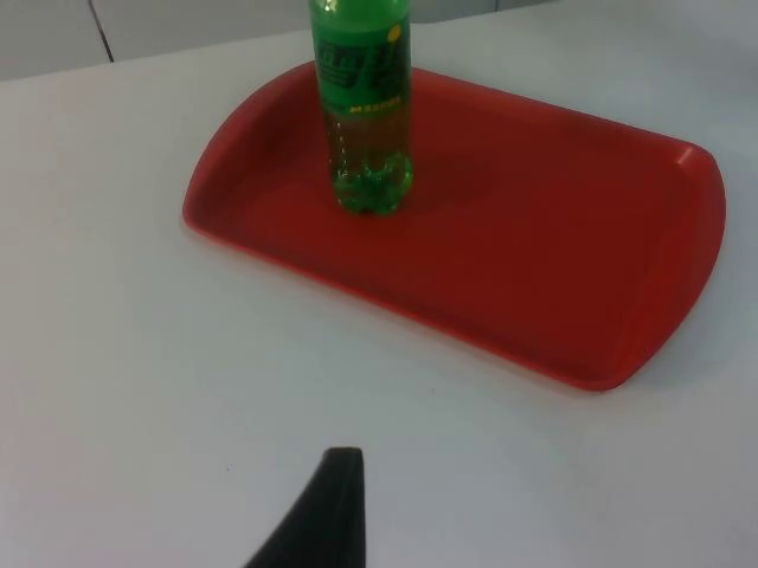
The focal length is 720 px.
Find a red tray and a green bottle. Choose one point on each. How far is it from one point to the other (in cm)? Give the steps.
Red tray: pixel (553, 239), depth ≈ 53.3 cm
Green bottle: pixel (361, 36), depth ≈ 43.5 cm
Difference in the image plane ≈ 17.8 cm
Depth difference = 53.3 − 43.5 = 9.8 cm
Straight-line distance = √(difference in the image plane² + depth difference²) = √(17.8² + 9.8²) = 20.3 cm
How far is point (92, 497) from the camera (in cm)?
41.9
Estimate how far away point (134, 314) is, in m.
0.50
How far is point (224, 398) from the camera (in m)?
0.46
